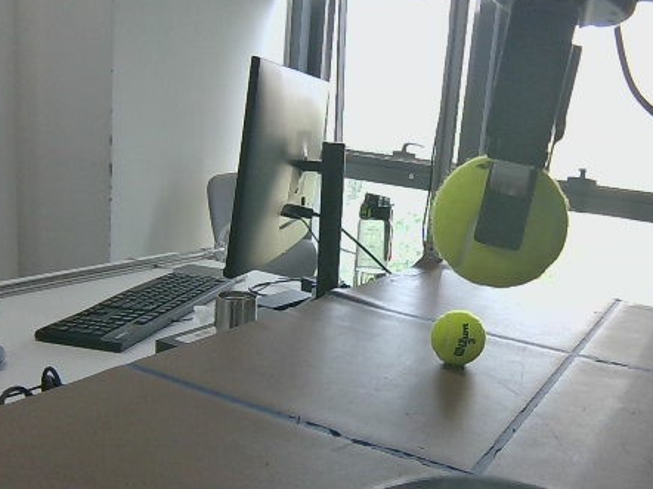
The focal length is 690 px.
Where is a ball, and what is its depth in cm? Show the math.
Pixel: (457, 336)
Edge pixels: (443, 314), (473, 360)
Size in pixels = √((473 - 443)² + (360 - 314)²) = 55 px
Real size ≈ 6.6 cm
Depth = focal length · real size / size in pixels = 690 · 6.6 / 55 = 82.8 cm
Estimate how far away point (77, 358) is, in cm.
99.8
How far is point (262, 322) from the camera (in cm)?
92.7
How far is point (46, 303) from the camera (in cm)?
123.6
